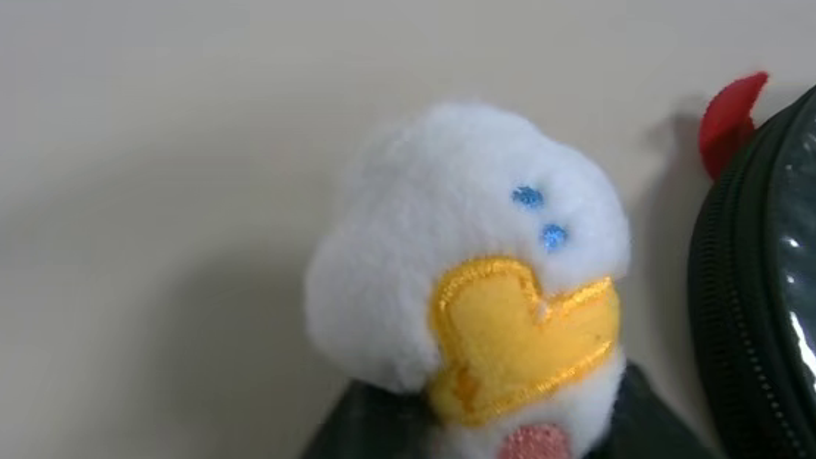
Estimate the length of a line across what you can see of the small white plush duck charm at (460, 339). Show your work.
Physical span ≈ 4.0 cm
Opposite edges: (310, 333), (620, 346)
Span in pixels = √((620 - 310)² + (346 - 333)²) = 310 px
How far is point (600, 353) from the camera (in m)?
0.071
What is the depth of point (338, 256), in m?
0.075
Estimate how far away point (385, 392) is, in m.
0.075
